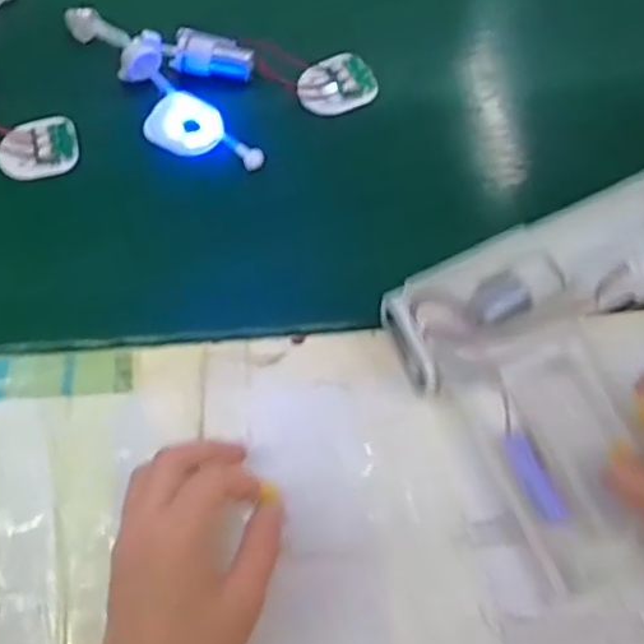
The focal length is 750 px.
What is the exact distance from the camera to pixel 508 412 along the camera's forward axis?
1.464ft

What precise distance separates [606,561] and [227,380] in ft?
0.738

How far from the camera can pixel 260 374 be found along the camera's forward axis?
471 mm

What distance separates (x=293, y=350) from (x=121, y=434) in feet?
0.388

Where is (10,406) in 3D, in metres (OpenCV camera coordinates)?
(-0.190, 0.051, 0.442)

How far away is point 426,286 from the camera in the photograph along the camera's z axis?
47.1 centimetres

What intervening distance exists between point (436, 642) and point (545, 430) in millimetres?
127

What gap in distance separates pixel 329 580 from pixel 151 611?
5.28 inches

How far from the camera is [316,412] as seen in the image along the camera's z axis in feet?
1.530

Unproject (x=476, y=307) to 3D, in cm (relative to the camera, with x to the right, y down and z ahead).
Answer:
(8.9, -1.0, 46.0)

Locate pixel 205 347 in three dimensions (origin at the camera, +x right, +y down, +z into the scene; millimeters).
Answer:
(-76, 15, 476)

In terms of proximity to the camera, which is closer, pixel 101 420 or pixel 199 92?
pixel 101 420

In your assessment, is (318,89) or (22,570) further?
(318,89)

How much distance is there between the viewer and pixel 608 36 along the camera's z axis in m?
1.872

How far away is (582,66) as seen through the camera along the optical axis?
1.942 m

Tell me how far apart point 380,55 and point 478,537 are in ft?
1.541

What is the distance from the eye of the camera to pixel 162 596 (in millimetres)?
326

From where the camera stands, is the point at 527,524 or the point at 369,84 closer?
the point at 527,524

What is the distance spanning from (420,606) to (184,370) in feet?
0.615

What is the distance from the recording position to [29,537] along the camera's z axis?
0.424m

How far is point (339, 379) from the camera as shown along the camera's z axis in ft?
1.564
